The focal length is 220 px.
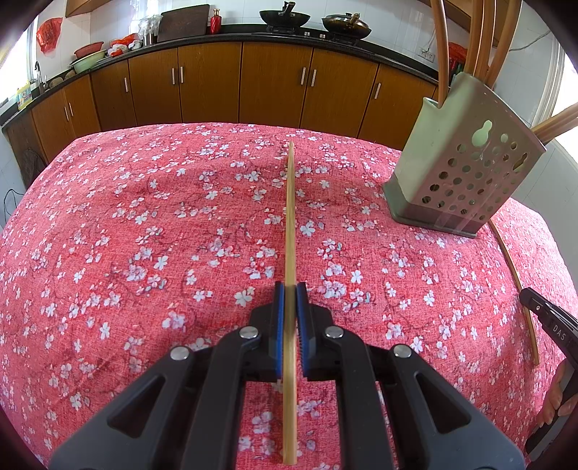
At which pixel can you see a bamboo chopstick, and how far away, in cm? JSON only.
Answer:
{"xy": [289, 216], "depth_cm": 16.0}

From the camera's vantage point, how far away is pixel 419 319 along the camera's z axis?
127 mm

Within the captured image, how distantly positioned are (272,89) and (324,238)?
4.088 ft

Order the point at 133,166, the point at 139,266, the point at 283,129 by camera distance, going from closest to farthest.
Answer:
1. the point at 139,266
2. the point at 133,166
3. the point at 283,129

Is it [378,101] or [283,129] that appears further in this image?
[378,101]

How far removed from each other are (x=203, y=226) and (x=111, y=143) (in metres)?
0.229

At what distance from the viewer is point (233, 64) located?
942mm

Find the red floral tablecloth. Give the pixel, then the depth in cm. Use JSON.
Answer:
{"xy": [144, 235], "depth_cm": 14.0}

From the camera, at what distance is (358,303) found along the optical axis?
131 mm

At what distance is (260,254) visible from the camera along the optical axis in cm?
14.5

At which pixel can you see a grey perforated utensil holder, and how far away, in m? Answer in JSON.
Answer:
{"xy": [466, 162], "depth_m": 0.127}

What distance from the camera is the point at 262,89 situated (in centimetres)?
107.6

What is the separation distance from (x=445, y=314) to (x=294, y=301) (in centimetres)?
12.0

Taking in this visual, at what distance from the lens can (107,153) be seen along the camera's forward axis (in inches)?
7.92

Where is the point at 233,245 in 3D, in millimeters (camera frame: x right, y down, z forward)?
(-36, 6, 147)

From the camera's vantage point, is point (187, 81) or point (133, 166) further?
point (187, 81)

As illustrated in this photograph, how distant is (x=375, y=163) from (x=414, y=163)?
0.084 metres

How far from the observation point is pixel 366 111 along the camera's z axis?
3.792 feet

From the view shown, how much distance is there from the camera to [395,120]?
3.849 feet

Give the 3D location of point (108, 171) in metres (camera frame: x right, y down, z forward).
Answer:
(-0.198, -0.071, 0.179)
